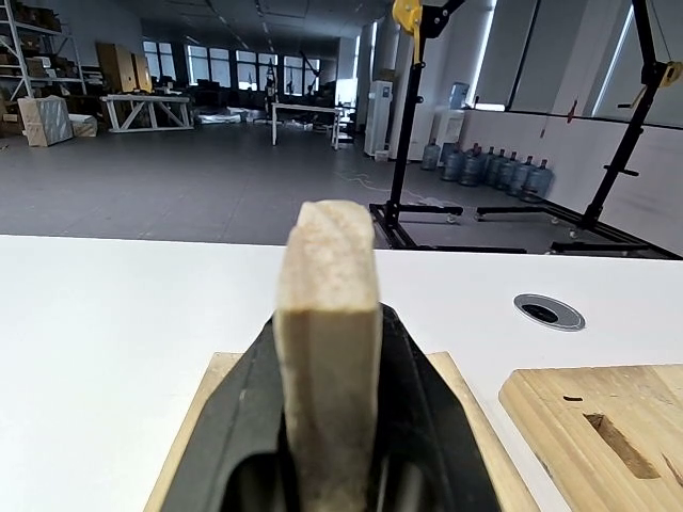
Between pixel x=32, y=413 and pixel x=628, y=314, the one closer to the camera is pixel x=32, y=413.
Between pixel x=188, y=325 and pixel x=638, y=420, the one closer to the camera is pixel x=638, y=420.
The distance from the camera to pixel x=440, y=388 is 2.5 inches.
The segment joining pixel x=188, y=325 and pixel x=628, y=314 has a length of 15.4 inches.
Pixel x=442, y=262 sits 14.4 inches from the camera.
